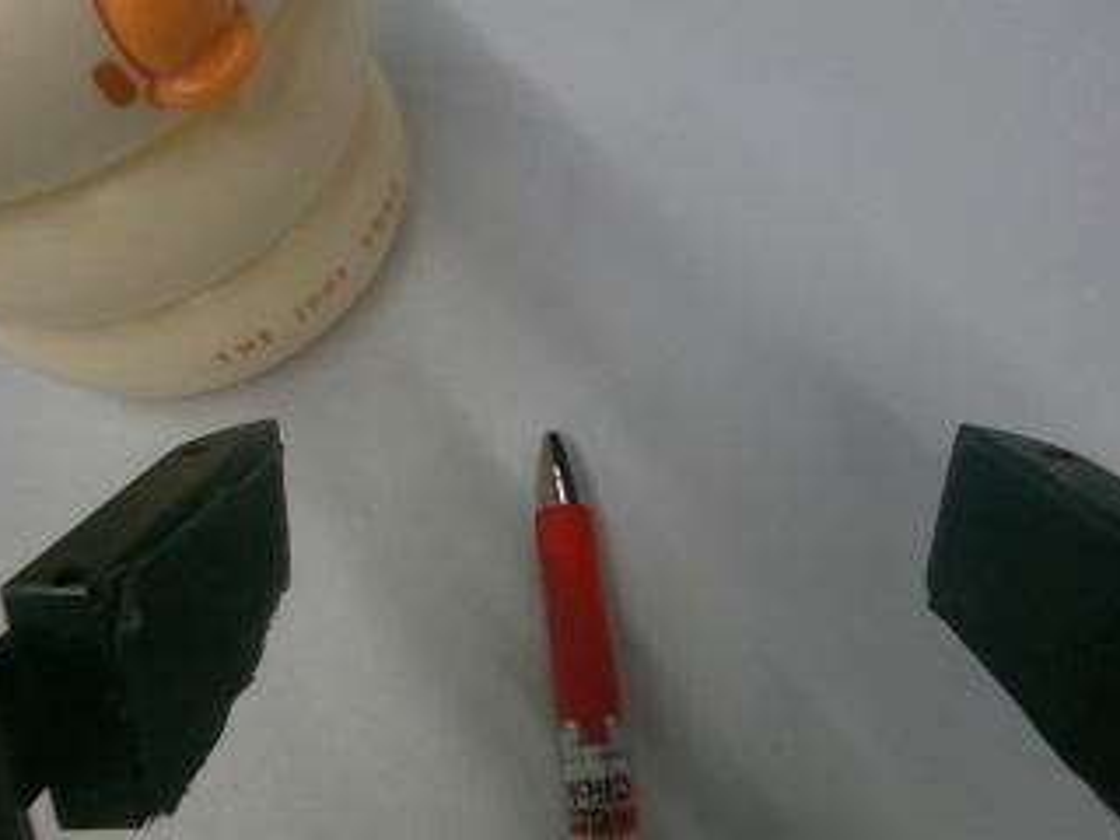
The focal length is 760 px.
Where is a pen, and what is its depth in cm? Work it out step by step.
Location: (586, 684)
Endpoints: (551, 640), (606, 633)
Span in pixels = √((606 - 551)² + (640 - 633)²) = 55 px
Physical span ≈ 1.0 cm
Depth = focal length · physical span / span in pixels = 760 · 1.0 / 55 = 13.8 cm
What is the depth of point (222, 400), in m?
0.17
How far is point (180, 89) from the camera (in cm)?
9.6
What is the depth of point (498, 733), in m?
0.14
